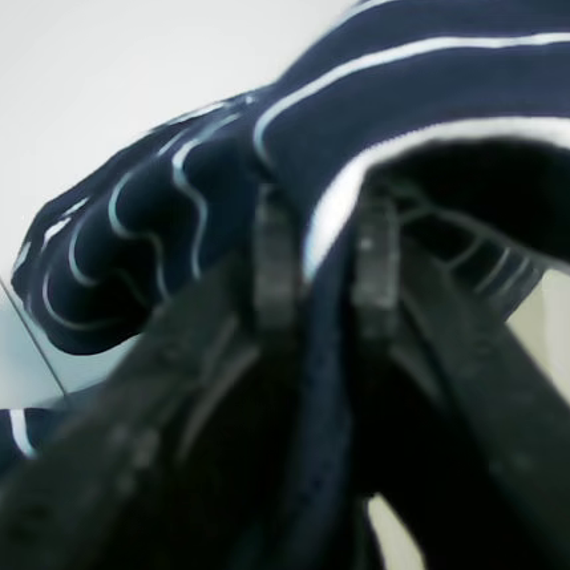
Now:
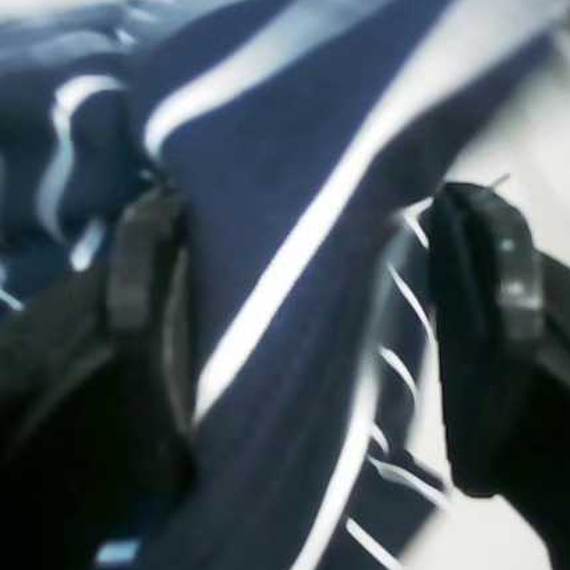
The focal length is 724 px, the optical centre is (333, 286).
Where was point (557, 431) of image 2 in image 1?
on the gripper
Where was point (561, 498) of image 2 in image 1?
on the gripper
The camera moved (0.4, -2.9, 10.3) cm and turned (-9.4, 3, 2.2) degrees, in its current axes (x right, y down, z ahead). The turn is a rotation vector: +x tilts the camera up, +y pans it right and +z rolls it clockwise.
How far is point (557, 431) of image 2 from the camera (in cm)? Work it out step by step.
Match in image 1: it moves with the camera, so can't triangulate
Depth ≈ 7.7 cm
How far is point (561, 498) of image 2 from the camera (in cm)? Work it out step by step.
Match in image 1: it moves with the camera, so can't triangulate
Depth ≈ 7.9 cm
